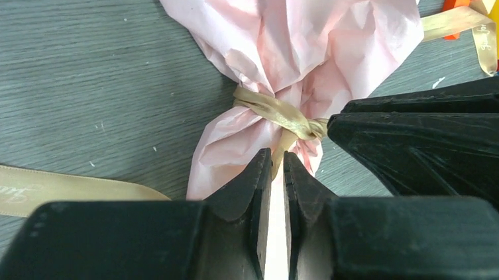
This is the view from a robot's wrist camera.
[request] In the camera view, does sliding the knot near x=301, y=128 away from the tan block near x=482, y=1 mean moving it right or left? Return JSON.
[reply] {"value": "left"}
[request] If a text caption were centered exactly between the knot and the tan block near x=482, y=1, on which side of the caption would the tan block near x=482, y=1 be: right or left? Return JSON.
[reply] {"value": "right"}
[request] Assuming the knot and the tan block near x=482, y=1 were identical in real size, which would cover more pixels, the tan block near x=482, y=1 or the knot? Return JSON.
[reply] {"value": "the knot"}
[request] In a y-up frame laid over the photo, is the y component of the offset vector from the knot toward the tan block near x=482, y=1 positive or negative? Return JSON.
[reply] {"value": "positive"}
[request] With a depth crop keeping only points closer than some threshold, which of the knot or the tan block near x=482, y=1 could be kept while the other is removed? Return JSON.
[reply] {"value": "the knot"}
